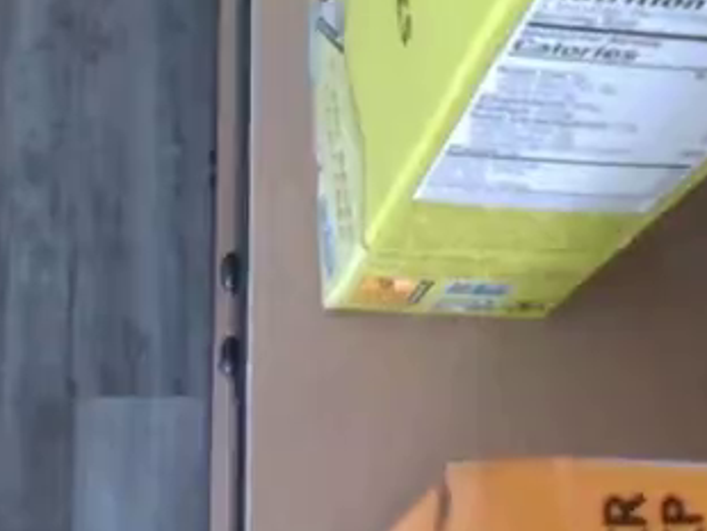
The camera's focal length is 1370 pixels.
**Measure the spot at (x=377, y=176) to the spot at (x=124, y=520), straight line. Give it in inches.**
31.0 in

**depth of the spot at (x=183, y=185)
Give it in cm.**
106.3 cm

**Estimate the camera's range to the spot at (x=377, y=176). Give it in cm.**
23.4 cm

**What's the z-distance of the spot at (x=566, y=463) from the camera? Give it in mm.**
134 mm

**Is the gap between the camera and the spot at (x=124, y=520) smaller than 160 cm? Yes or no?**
yes

